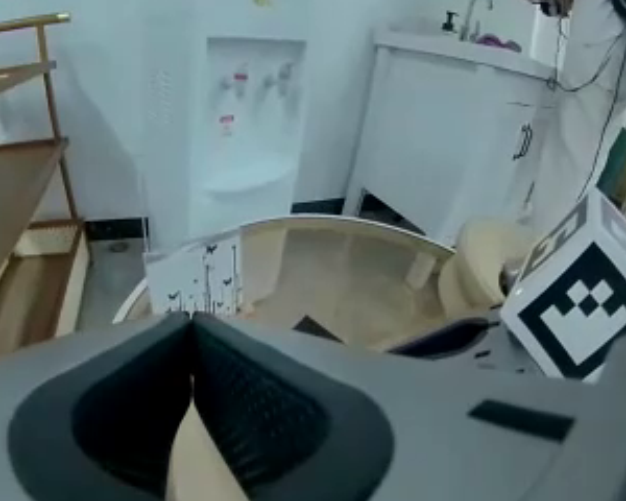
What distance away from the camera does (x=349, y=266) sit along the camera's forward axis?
591 mm

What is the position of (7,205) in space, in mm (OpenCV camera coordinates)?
(-546, -46, 398)

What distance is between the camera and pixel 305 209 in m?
1.39

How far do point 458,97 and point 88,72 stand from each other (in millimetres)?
1115

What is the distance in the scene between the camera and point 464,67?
858 millimetres

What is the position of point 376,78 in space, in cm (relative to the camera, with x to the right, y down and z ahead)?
(27.2, -60.9, 110.8)

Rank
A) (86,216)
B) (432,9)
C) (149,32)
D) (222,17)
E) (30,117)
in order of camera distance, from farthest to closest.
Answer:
(432,9)
(86,216)
(30,117)
(149,32)
(222,17)

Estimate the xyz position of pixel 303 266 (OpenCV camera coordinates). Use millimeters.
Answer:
(-16, 27, 575)

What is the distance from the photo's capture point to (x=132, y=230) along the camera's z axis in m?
1.03

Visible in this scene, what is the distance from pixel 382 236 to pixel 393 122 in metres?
0.72

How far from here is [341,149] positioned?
50.42 inches

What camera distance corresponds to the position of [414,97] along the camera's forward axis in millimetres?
1043

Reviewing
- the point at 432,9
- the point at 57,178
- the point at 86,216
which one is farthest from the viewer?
the point at 432,9

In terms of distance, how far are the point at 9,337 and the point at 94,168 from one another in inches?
22.84

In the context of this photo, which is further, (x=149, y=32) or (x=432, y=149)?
(x=432, y=149)

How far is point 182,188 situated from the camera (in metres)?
0.59

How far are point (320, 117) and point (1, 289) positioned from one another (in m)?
1.24

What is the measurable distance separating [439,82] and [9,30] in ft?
4.16

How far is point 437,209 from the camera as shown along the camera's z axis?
1128 millimetres

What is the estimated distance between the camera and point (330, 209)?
1.47 m

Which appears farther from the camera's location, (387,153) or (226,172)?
(387,153)

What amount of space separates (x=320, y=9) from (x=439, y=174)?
26.33 inches

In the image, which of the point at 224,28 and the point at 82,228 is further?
the point at 82,228
